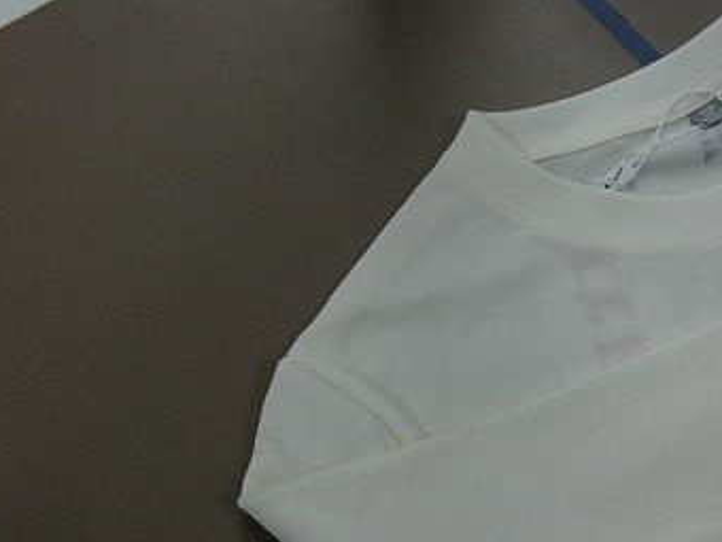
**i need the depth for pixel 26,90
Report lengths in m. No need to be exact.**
0.44 m

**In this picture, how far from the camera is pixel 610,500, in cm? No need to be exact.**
35 cm

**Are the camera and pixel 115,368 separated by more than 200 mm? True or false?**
True

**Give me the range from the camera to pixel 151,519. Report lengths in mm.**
362 mm

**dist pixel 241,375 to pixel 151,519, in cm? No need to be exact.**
6 cm

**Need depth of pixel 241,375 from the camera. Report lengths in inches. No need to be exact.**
15 in

